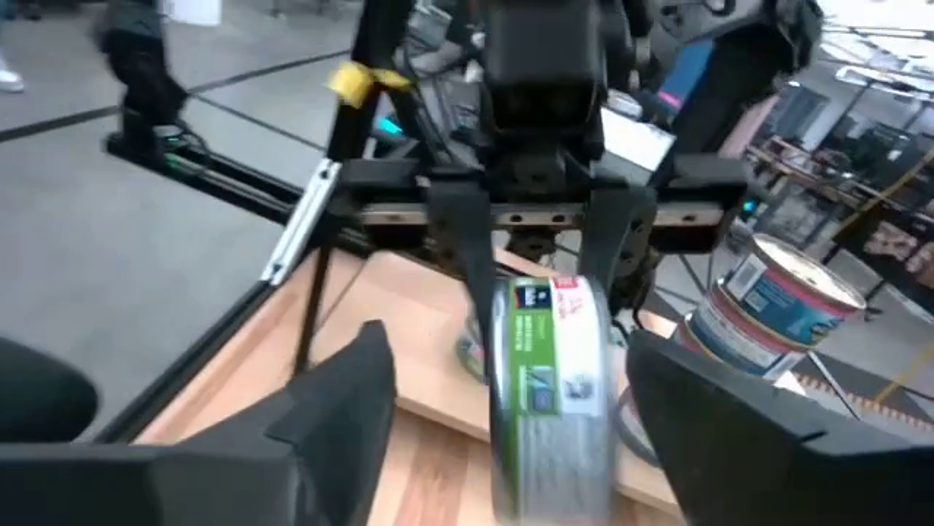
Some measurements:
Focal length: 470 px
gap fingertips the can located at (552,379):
19 mm
